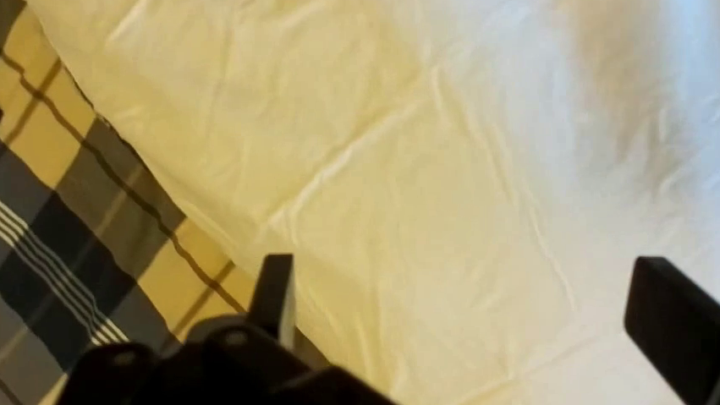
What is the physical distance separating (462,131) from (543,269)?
3.48 inches

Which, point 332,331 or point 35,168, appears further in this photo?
point 35,168

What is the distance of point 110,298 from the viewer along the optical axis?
732mm

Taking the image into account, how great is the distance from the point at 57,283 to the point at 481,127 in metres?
0.614

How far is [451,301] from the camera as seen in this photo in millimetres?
362

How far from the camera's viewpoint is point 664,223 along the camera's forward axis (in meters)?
0.331

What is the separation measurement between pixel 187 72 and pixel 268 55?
6.4cm

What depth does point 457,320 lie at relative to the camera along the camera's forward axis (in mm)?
364

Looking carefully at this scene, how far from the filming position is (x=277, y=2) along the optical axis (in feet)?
1.230

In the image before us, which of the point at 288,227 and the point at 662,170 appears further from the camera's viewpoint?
the point at 288,227

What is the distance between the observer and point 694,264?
33.0 cm

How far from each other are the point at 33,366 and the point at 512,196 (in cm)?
68.6

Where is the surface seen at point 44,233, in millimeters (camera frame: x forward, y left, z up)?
(748, 386, -39)

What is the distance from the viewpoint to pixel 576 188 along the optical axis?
337 mm

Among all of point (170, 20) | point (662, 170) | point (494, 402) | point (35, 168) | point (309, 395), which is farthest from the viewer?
point (35, 168)

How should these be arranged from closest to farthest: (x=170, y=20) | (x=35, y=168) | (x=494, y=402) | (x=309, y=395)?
(x=309, y=395) < (x=494, y=402) < (x=170, y=20) < (x=35, y=168)

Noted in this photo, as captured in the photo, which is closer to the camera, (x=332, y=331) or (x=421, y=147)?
(x=421, y=147)

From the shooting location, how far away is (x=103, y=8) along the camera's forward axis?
446 mm

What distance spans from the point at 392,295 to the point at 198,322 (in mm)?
393

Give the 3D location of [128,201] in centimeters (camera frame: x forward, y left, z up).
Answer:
(71.2, 26.9, 0.1)

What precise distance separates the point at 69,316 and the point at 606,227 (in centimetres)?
65.1

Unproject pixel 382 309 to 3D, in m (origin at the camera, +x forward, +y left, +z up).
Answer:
(0.377, -0.014, -0.066)

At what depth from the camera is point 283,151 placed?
37.7cm
